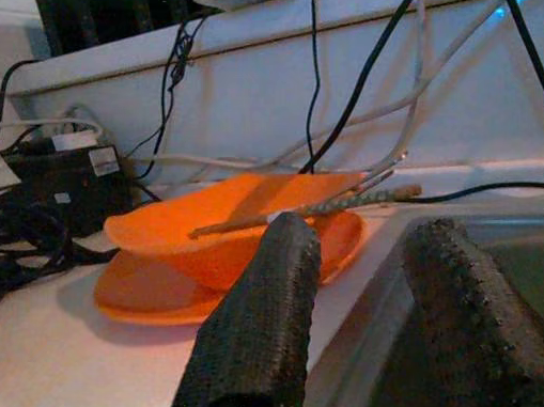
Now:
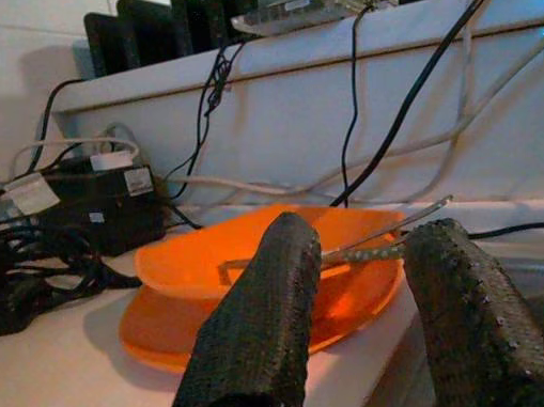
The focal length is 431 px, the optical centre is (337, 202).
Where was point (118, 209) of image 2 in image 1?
[84, 189]
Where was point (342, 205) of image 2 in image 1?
[308, 173]
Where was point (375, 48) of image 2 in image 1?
[335, 20]
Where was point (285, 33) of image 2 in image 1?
[246, 6]
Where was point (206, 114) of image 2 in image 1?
[170, 89]
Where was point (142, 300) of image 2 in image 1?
[116, 266]
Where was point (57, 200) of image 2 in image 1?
[18, 181]
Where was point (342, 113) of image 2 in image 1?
[305, 85]
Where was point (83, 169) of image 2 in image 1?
[45, 150]
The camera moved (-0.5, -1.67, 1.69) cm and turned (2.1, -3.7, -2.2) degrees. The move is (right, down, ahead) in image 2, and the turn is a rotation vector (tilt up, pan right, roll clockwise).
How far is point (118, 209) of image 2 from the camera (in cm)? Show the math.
Same point in image 1: (84, 189)
Lens distortion: small
With the camera's turn undone = (84, 189) rotated by (-2.1, 3.7, 2.2) degrees = (121, 196)
Parallax in y = 196 − 209 = -13 px
Pixels from centre = 196 − 202 = -6 px
Depth = (focal length × move down − pixels from centre × move ahead) ÷ parallax = (431 × (-1.67) − (-6) × 1.69) ÷ (-13) = (-719.77 − (-10.14)) ÷ (-13) = -709.63 ÷ (-13) = 54.6 cm
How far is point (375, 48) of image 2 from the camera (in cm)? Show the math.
Same point in image 1: (335, 20)
Lens distortion: small
With the camera's turn undone = (335, 20) rotated by (-2.1, 3.7, 2.2) degrees = (369, 39)
Parallax in y = 39 − 48 = -9 px, too small to triangulate
Estimated depth ≈ 42.0 cm
